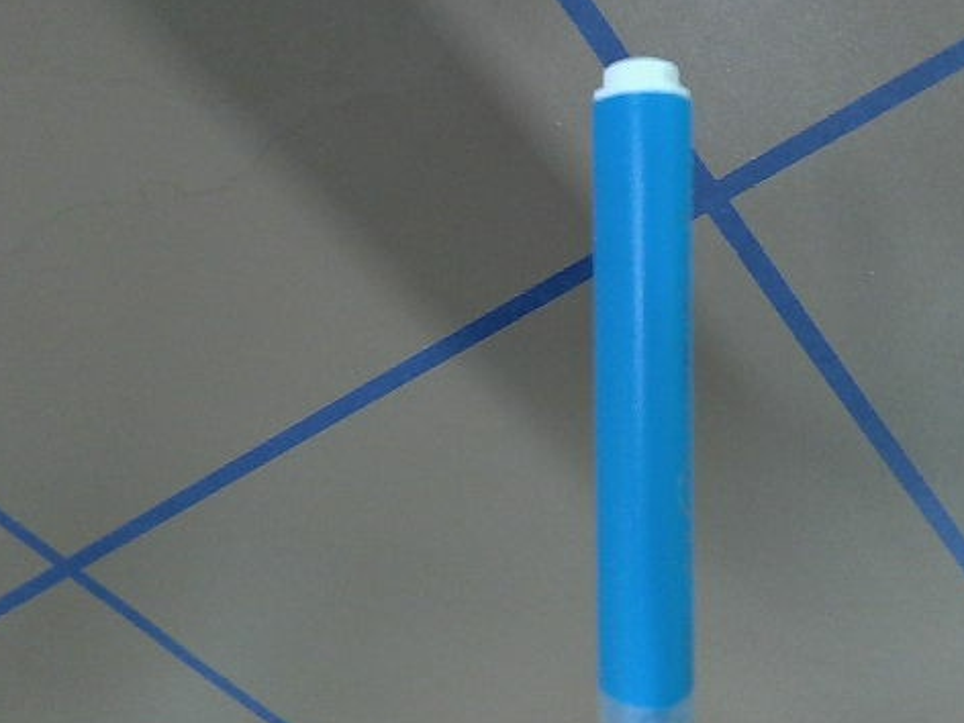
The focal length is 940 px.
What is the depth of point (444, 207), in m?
0.38
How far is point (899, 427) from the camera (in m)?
0.43
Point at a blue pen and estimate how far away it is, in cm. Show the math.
Position in the image: (642, 103)
Endpoints: (597, 416), (691, 416)
Apparent size = 691 - 597 = 94 px
Actual size ~ 1.4 cm
Depth = focal length * actual size / apparent size = 940 * 1.4 / 94 = 14.0 cm
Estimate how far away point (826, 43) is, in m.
0.33
